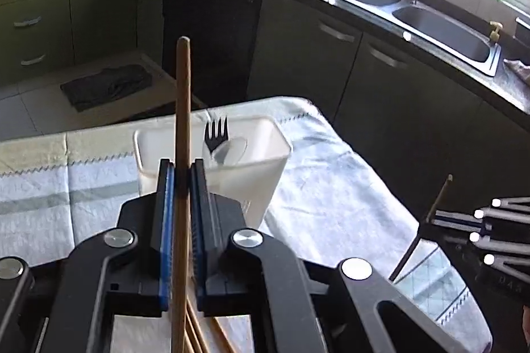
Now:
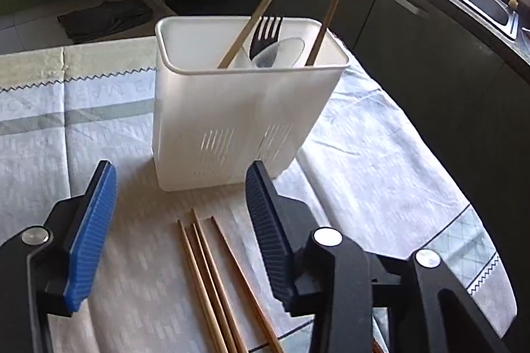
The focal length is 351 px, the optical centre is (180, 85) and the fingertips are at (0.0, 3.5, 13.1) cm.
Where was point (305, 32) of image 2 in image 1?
[250, 130]
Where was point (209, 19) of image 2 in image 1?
[173, 126]
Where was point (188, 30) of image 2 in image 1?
[156, 136]
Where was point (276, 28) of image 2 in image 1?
[223, 129]
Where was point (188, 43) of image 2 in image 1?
[156, 148]
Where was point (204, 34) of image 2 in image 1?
[168, 139]
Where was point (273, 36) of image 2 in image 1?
[223, 134]
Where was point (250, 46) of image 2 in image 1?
[205, 144]
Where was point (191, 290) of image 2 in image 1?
[175, 334]
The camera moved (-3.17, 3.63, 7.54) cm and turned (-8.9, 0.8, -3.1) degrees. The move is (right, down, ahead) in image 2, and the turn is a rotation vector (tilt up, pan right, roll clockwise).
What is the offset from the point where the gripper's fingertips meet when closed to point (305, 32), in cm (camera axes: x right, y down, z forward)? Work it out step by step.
In image 1: (250, 130)
Lens distortion: too large to triangulate
Depth by eye: about 28.5 cm
Right of the camera: about 10.8 cm
Down from the camera: about -4.6 cm
From the fingertips = (right, down, depth) - fingertips = (10.8, -4.6, 28.5) - (0.0, 3.5, 13.1) = (10.8, -8.1, 15.4) cm
Is that point where the fingertips would close? no
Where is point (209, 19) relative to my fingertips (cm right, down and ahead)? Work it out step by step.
In image 1: (173, 126)
Lens distortion: small
Corrected for the turn = (173, 126) rotated by (8.9, -0.8, 3.1) degrees = (167, 71)
Parallax in y = 71 - 19 = 52 px
Pixels from centre = 71 - 85 = -14 px
Depth = (focal length * move down - pixels from centre * move ahead) / parallax = (351 * 3.63 - (-14) * 7.54) / 52 = (1274.13 - (-105.56)) / 52 = 1379.69 / 52 = 26.5 cm
Right of the camera = (x - centre x) * depth / focal length = (209 - 180) * 26.5 / 351 = 2.2 cm
Down from the camera = (y - centre y) * depth / focal length = (19 - 85) * 26.5 / 351 = -5.0 cm
From the fingertips = (right, down, depth) - fingertips = (2.2, -5.0, 26.5) - (0.0, 3.5, 13.1) = (2.2, -8.5, 13.4) cm
Is that point where the fingertips would close? no
